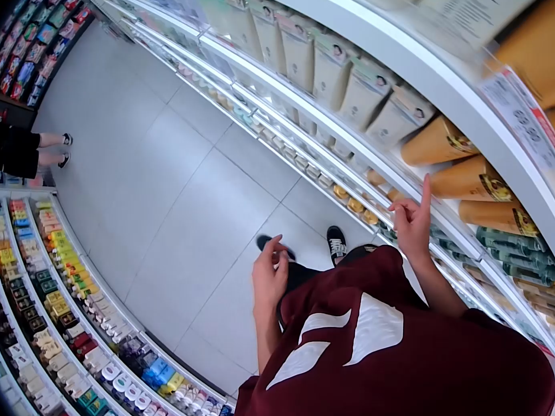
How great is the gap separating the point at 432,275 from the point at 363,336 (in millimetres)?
210

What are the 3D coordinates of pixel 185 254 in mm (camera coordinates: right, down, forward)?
(-638, 307, 1584)

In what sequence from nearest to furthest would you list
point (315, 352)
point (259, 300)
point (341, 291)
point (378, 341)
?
point (378, 341) < point (315, 352) < point (341, 291) < point (259, 300)

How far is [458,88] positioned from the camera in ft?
0.427

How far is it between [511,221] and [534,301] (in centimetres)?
42.4

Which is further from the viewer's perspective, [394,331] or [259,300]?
[259,300]

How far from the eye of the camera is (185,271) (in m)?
1.599

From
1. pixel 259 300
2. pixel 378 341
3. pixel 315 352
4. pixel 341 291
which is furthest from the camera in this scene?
pixel 259 300

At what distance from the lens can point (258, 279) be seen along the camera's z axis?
471 mm

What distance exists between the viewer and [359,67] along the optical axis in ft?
0.852

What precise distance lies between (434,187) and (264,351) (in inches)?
18.56

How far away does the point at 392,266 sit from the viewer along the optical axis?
20.67 inches

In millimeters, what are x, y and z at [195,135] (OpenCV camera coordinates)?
(-574, -482, 1568)

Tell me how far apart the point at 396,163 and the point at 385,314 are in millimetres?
284

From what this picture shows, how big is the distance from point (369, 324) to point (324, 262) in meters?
1.240

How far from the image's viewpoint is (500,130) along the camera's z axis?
0.410 ft

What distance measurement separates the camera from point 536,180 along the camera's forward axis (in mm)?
118

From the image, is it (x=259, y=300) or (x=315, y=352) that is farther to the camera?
(x=259, y=300)

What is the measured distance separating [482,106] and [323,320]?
362mm

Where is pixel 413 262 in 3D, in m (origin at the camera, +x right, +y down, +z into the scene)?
(0.240, 0.100, 0.383)

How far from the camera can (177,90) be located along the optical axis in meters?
1.523

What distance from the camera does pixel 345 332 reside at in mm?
302
